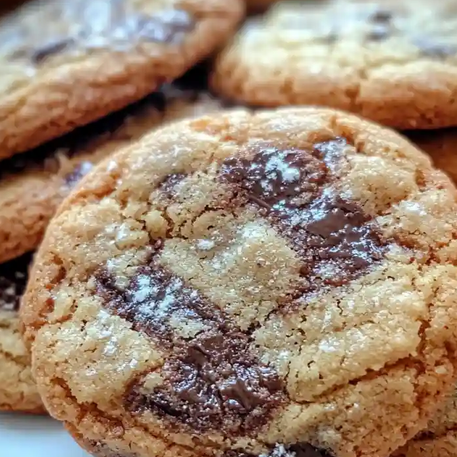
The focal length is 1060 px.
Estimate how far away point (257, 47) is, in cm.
26.3
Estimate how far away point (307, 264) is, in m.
0.211
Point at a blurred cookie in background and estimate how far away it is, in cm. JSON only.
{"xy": [455, 0], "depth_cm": 28.9}
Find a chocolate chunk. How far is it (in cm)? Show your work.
Position in the image: (196, 359)
Opposite edges: (102, 272), (257, 427)
Size in the image = √((257 − 102)² + (427 − 272)²) = 219 px
Actual size ≈ 4.3 cm
Depth = focal length × actual size / size in the image = 1060 × 4.3 / 219 = 20.8 cm
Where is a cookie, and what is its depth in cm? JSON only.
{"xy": [254, 303], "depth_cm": 21.1}
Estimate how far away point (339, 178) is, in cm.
21.9
